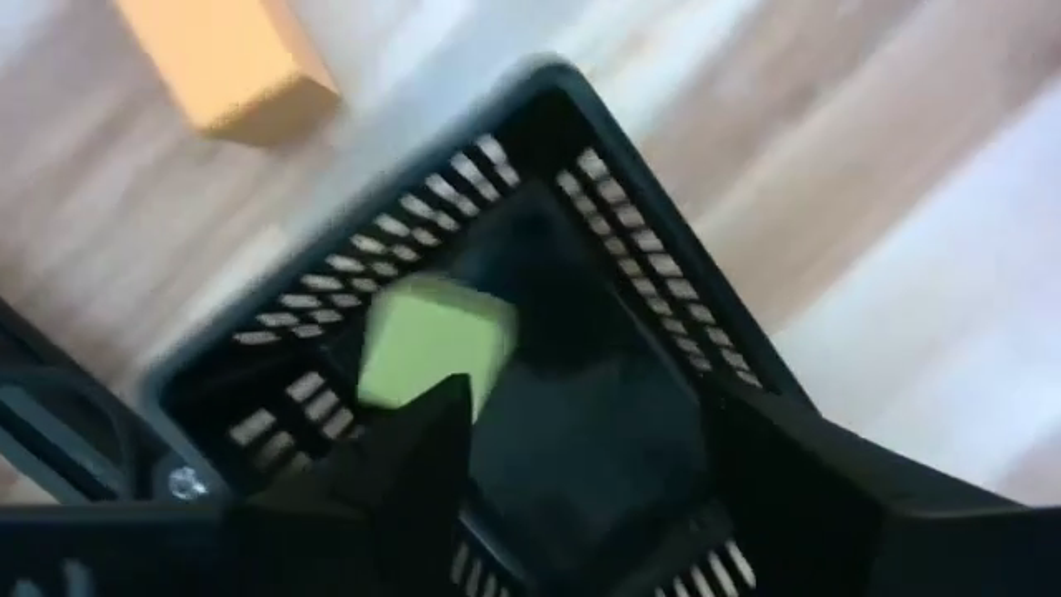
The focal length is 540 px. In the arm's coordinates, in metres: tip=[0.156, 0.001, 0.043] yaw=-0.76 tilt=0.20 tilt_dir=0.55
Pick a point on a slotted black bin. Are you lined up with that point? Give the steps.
Slotted black bin: at (546, 249)
Spot straight below the gripper: (561, 341)
Gap right in the picture ≈ -0.005 m
Gap up in the picture ≈ 0.028 m
Picture right, in the arm's axes = (cos(yaw), sin(yaw)) = (cos(-0.76), sin(-0.76)) = (0.725, -0.689)
Picture up, in the arm's axes = (-sin(yaw), cos(yaw)) = (0.689, 0.725)
Move = gap right × picture right + gap up × picture up = -0.005 × (0.725, -0.689) + 0.028 × (0.689, 0.725) = (0.016, 0.024) m
Target = tip + move = (0.156, 0.001) + (0.016, 0.024) = (0.172, 0.025) m
Distance to move = √(0.016² + 0.024²) = 0.029 m
Lined up (within 0.02 m)? 0.029 ≥ 0.02, so no
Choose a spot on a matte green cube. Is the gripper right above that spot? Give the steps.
Matte green cube: at (428, 345)
Spot straight below the gripper: (561, 341)
Gap right in the picture ≈ -0.034 m
Gap up in the picture ≈ 0.007 m
Picture right, in the arm's axes = (cos(yaw), sin(yaw)) = (cos(-0.76), sin(-0.76)) = (0.725, -0.689)
Picture up, in the arm's axes = (-sin(yaw), cos(yaw)) = (0.689, 0.725)
Move = gap right × picture right + gap up × picture up = -0.034 × (0.725, -0.689) + 0.007 × (0.689, 0.725) = (-0.020, 0.029) m
Target = tip + move = (0.156, 0.001) + (-0.020, 0.029) = (0.136, 0.030) m
Distance to move = √((-0.020)² + 0.029²) = 0.035 m
Lined up (within 0.02 m)? 0.035 ≥ 0.02, so no
